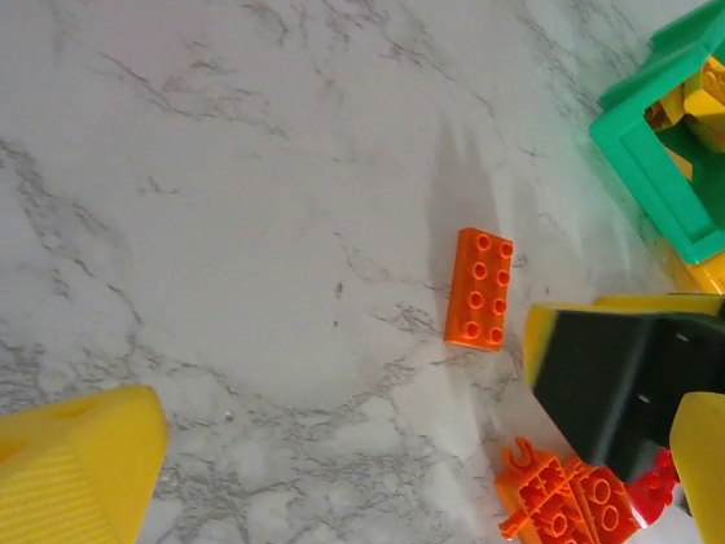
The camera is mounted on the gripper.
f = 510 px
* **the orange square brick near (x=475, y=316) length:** 61 mm.
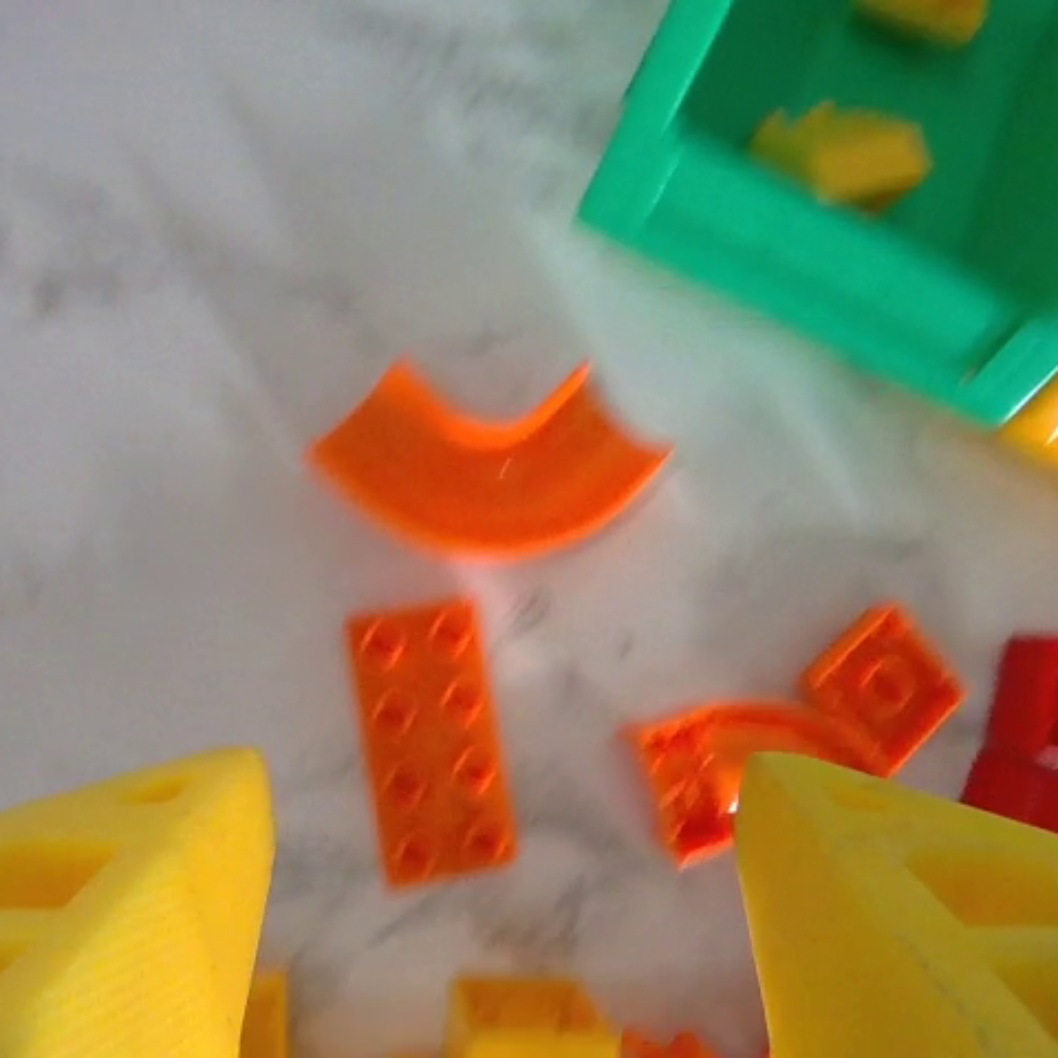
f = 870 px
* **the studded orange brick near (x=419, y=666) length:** 61 mm.
